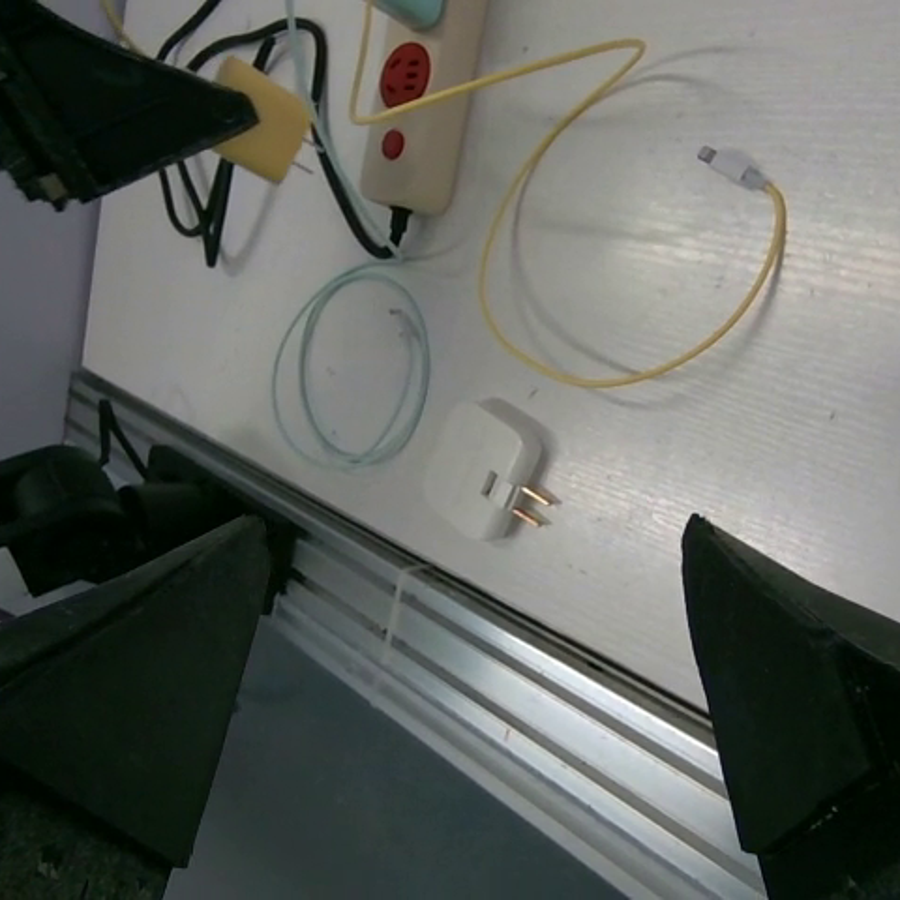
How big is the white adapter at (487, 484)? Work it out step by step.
Physical size: about 7.1 cm
Opposite edges: (471, 404), (498, 539)
Apparent size = sqrt((498 - 471)^2 + (539 - 404)^2) = 138 px
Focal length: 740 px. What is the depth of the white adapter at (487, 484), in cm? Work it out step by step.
Distance = focal length * physical size / apparent size = 740 * 7.1 / 138 = 38.1 cm
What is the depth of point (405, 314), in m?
0.44
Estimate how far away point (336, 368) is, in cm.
47.9
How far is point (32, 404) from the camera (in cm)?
72.1
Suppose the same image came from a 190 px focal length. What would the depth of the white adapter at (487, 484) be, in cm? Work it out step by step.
Distance = focal length * physical size / apparent size = 190 * 7.1 / 138 = 9.8 cm
